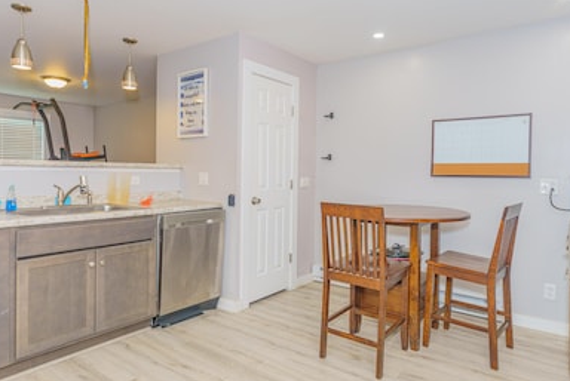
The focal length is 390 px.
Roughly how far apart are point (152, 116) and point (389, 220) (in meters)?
5.03

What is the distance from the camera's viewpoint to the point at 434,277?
2817 millimetres

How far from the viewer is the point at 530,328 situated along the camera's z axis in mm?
3021

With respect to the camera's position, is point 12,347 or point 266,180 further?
point 266,180

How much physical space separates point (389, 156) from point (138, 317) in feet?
8.39

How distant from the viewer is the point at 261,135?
3.57 m

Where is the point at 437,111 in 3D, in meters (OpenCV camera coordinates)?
(1.36, -0.70, 3.45)

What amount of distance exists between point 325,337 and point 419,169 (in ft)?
5.97

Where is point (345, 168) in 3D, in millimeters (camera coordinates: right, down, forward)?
(630, -236, 4053)

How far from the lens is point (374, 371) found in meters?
2.39

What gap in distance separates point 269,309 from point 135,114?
4601 millimetres

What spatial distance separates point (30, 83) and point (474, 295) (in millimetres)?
6152

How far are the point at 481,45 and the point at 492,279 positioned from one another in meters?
1.99

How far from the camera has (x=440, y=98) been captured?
135 inches

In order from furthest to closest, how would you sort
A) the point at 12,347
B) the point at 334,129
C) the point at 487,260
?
1. the point at 334,129
2. the point at 487,260
3. the point at 12,347

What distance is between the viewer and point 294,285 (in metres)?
4.01

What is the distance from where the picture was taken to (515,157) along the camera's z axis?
121 inches

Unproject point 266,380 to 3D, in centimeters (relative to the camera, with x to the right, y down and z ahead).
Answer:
(-10, 109, 230)

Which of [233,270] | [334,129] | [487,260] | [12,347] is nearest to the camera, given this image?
[12,347]

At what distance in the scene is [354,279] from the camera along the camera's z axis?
2490 millimetres

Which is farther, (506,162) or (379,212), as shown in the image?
(506,162)

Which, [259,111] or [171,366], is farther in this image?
[259,111]

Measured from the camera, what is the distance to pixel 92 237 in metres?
2.55
